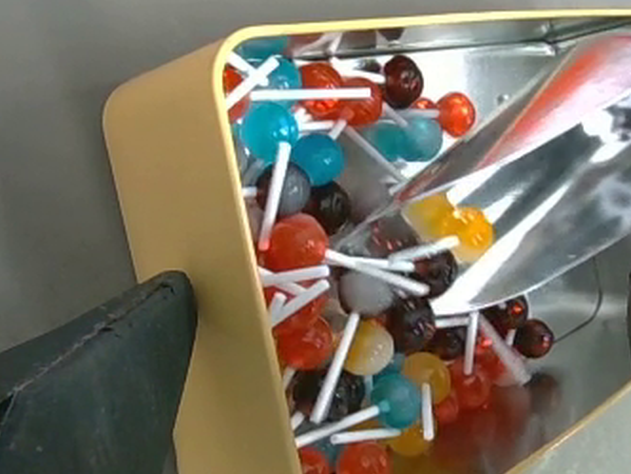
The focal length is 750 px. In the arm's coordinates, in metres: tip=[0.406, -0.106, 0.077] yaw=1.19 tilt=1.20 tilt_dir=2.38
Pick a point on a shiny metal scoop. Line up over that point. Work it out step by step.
Shiny metal scoop: pixel (603, 143)
Where the gripper would land: (314, 293)
Gap right in the picture ≈ 0.052 m
Gap up in the picture ≈ 0.036 m
Picture right, in the arm's axes = (cos(yaw), sin(yaw)) = (cos(1.19), sin(1.19)) = (0.372, 0.928)
Picture up, in the arm's axes = (-sin(yaw), cos(yaw)) = (-0.928, 0.372)
Move = gap right · picture right + gap up · picture up = 0.052 · (0.372, 0.928) + 0.036 · (-0.928, 0.372) = (-0.014, 0.062) m
Target = tip + move = (0.406, -0.106) + (-0.014, 0.062) = (0.392, -0.044) m
Length of the move = √((-0.014)² + 0.062²) = 0.064 m
Lined up already (within 0.02 m)? 0.064 ≥ 0.02, so no
